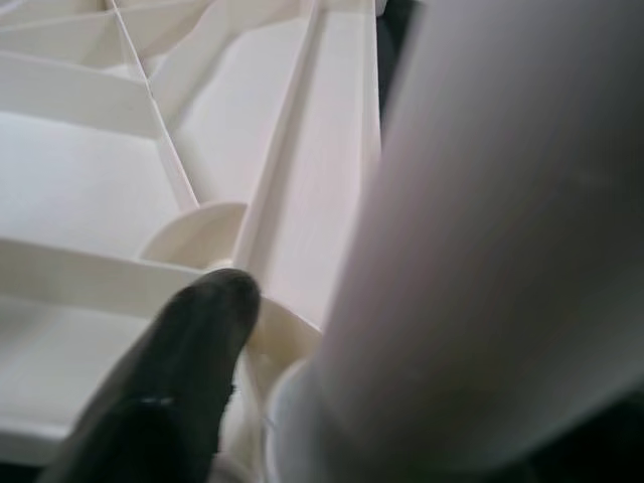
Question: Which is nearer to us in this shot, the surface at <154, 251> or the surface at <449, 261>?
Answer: the surface at <449, 261>

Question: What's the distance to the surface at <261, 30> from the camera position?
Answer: 0.292 m

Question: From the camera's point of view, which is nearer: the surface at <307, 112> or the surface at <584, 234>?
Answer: the surface at <584, 234>

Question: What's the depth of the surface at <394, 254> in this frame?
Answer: 0.074 m

